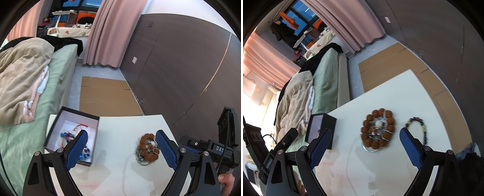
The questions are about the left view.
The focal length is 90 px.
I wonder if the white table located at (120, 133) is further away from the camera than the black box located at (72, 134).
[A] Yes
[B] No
[A]
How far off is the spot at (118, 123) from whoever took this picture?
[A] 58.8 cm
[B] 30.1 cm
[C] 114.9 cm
[B]
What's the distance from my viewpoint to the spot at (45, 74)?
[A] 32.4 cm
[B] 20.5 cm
[A]
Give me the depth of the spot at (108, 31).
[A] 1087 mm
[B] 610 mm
[A]
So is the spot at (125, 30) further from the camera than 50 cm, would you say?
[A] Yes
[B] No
[A]
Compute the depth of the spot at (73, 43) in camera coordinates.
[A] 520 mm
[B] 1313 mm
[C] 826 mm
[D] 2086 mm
[C]
